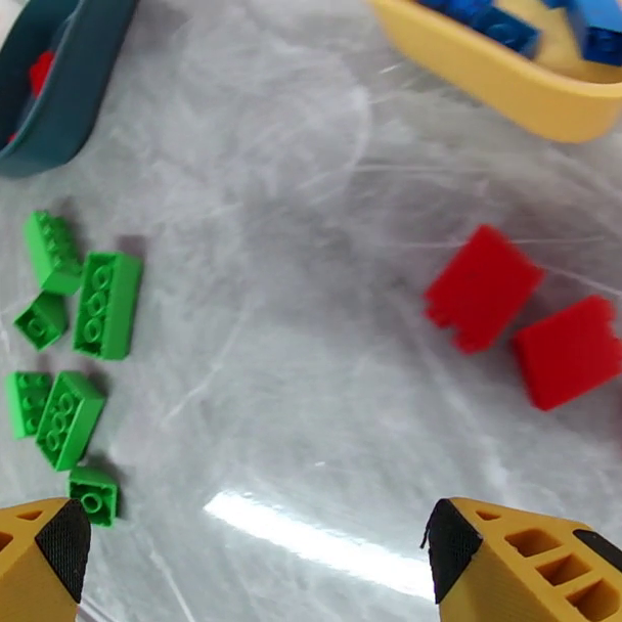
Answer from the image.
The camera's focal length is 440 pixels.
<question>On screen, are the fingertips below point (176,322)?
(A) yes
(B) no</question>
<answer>A</answer>
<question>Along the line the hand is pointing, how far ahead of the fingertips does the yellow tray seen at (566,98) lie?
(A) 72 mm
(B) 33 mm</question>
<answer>A</answer>
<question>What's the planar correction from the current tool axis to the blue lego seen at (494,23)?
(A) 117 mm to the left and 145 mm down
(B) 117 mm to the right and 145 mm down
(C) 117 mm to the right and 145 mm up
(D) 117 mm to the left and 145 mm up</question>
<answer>C</answer>
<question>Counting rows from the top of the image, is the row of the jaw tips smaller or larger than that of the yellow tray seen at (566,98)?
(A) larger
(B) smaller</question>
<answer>A</answer>
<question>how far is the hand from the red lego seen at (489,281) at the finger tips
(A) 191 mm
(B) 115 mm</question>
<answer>B</answer>
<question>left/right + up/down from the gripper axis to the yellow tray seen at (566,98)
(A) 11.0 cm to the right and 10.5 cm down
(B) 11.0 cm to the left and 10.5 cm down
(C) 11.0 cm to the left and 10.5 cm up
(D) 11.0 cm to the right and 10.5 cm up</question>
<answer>D</answer>
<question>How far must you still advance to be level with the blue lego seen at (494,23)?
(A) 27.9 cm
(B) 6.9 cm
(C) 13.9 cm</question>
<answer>C</answer>
